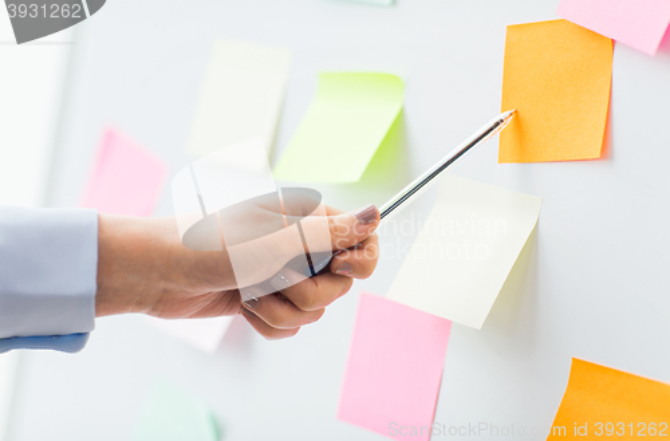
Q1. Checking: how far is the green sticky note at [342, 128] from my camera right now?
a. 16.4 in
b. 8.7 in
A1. a

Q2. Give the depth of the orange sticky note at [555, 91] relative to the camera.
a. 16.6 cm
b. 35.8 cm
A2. b

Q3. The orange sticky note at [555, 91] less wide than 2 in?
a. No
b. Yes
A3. a

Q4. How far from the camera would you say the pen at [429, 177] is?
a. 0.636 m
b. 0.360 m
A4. b

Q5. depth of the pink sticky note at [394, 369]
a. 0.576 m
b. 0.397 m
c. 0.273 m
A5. b

